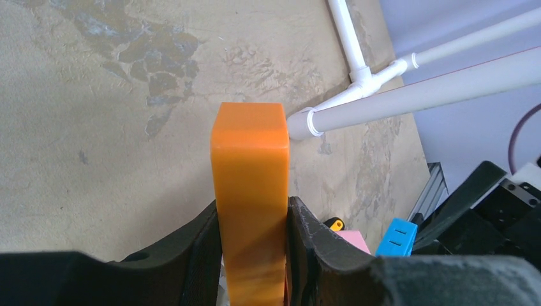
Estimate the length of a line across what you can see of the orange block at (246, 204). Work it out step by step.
Real size: about 2.9 cm
Edge pixels: (216, 204), (286, 204)
Size in pixels = 286 - 216 = 70 px
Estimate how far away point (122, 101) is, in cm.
23.0
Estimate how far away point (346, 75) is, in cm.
46.9
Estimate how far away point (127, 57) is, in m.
0.236
